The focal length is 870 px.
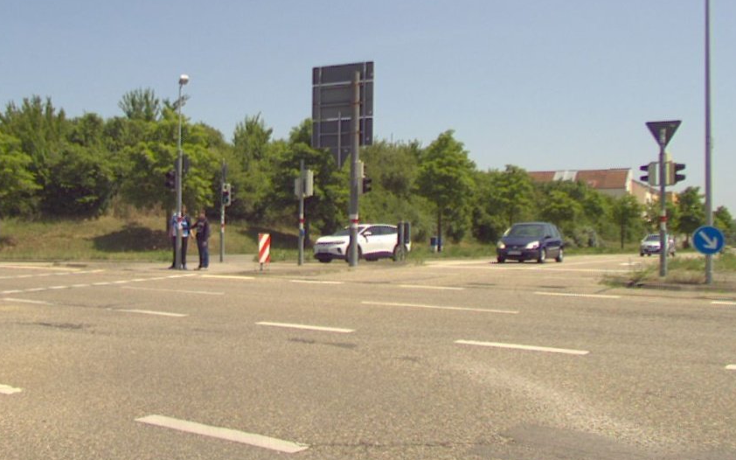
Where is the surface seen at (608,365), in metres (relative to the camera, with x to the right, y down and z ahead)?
(2.32, 1.30, 9.35)

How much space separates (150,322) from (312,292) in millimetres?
6080

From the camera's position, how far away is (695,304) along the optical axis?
16118 mm

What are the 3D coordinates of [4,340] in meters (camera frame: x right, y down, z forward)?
(-4.44, 1.34, 10.15)

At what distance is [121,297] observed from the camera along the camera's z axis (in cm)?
1657

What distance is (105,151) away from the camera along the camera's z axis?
48.8 m

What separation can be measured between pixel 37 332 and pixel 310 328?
371 cm

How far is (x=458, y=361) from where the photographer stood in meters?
9.45

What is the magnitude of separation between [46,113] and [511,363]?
47.3 m

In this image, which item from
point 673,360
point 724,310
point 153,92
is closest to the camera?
point 673,360

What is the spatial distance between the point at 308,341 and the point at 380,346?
90cm

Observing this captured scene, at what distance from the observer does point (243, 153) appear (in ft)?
175

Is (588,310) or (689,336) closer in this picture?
(689,336)

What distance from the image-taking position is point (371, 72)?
1164 inches

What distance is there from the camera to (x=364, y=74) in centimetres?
2956

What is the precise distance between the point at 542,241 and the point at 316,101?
1094cm

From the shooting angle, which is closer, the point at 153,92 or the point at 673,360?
the point at 673,360

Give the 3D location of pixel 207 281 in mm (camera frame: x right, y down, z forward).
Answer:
(-4000, 1245, 21565)

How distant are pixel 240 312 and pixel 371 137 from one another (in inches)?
636

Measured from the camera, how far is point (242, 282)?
20777 mm

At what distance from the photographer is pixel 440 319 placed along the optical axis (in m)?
13.3

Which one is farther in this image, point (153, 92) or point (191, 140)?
point (153, 92)

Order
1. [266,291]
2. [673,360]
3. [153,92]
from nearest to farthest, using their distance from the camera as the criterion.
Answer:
[673,360] → [266,291] → [153,92]
